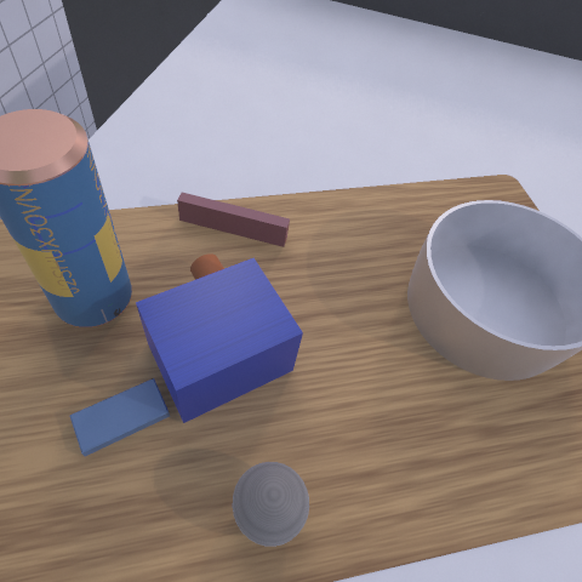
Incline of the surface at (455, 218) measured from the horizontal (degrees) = 88
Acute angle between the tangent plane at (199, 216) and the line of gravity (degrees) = 0
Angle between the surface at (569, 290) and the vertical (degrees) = 5
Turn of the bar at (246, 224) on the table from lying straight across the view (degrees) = 14
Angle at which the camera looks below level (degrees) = 55
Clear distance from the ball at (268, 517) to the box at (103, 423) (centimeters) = 6.0
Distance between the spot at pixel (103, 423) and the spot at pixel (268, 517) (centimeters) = 11.1
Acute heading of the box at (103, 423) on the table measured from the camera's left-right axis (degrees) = 30
